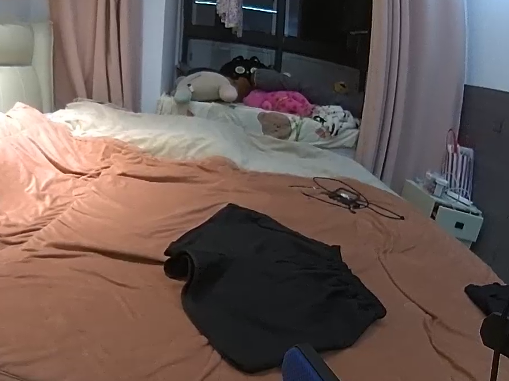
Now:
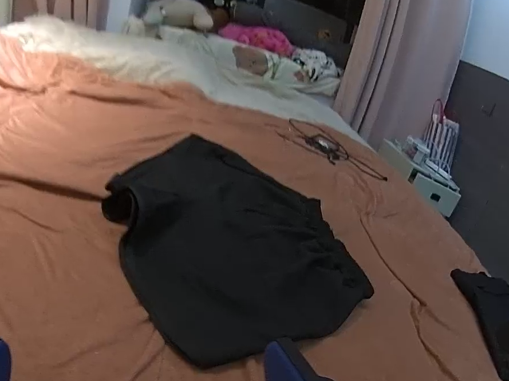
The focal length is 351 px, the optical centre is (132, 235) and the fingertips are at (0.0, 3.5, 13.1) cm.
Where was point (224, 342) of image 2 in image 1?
[266, 354]
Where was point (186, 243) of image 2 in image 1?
[232, 290]
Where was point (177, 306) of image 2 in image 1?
[229, 333]
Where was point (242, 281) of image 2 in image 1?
[277, 313]
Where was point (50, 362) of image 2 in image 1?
[140, 374]
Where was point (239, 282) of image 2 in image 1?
[274, 314]
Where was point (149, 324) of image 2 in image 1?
[209, 346]
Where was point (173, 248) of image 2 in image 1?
[222, 294]
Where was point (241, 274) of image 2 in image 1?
[275, 308]
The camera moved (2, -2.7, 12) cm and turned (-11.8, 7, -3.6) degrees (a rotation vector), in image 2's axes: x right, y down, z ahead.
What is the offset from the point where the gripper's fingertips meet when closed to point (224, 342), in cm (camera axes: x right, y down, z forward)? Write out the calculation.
Same point in image 1: (266, 354)
Lens distortion: too large to triangulate
Depth by eye ≈ 28.7 cm
Right of the camera ≈ 7.9 cm
Down from the camera ≈ 9.3 cm
Offset = (right, down, depth) - fingertips = (7.9, 9.3, 28.7) - (0.0, 3.5, 13.1) = (7.9, 5.8, 15.6) cm
Would the fingertips close on that exact spot? no
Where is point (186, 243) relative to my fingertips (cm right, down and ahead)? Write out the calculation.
Same point in image 1: (232, 290)
Lens distortion: too large to triangulate
Depth by eye ≈ 39.0 cm
Right of the camera = (x - centre x) * depth / focal length = (186 - 132) * 39.0 / 351 = 6.0 cm
Down from the camera = (y - centre y) * depth / focal length = (243 - 235) * 39.0 / 351 = 0.9 cm
Offset = (right, down, depth) - fingertips = (6.0, 0.9, 39.0) - (0.0, 3.5, 13.1) = (6.0, -2.6, 25.9) cm
Would the fingertips close on that exact spot? no
